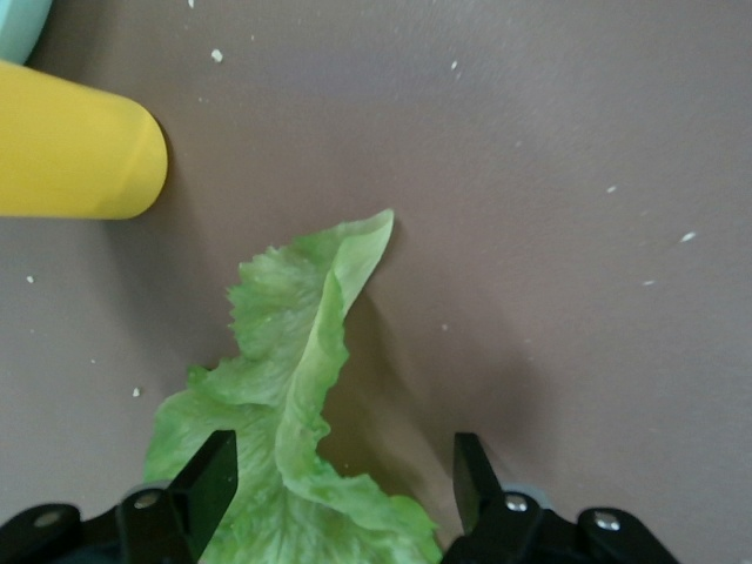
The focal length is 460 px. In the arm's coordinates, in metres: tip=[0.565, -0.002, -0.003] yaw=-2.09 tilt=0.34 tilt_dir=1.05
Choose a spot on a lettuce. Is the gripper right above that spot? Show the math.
Lettuce: pixel (294, 511)
Where the gripper would land: (349, 449)
Gap right in the image ≈ -0.018 m
Gap up in the image ≈ -0.022 m
Image right, in the arm's axes = (cos(yaw), sin(yaw)) = (cos(-2.09), sin(-2.09)) = (-0.496, -0.868)
Image up, in the arm's axes = (-sin(yaw), cos(yaw)) = (0.868, -0.496)
Move = gap right × image right + gap up × image up = -0.018 × (-0.496, -0.868) + (-0.022) × (0.868, -0.496) = (-0.010, 0.027) m
Goal = tip + move = (0.565, -0.002) + (-0.010, 0.027) = (0.555, 0.025) m
Length of the move = √((-0.010)² + 0.027²) = 0.029 m
Lined up (within 0.02 m)? 0.029 ≥ 0.02, so no
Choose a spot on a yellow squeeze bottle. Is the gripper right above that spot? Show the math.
Yellow squeeze bottle: pixel (82, 149)
Where the gripper would land: (349, 449)
Gap right in the image ≈ -0.070 m
Gap up in the image ≈ 0.105 m
Image right, in the arm's axes = (cos(yaw), sin(yaw)) = (cos(-2.09), sin(-2.09)) = (-0.496, -0.868)
Image up, in the arm's axes = (-sin(yaw), cos(yaw)) = (0.868, -0.496)
Move = gap right × image right + gap up × image up = -0.070 × (-0.496, -0.868) + 0.105 × (0.868, -0.496) = (0.126, 0.009) m
Goal = tip + move = (0.565, -0.002) + (0.126, 0.009) = (0.691, 0.007) m
Length of the move = √(0.126² + 0.009²) = 0.126 m
Lined up (within 0.02 m)? 0.126 ≥ 0.02, so no
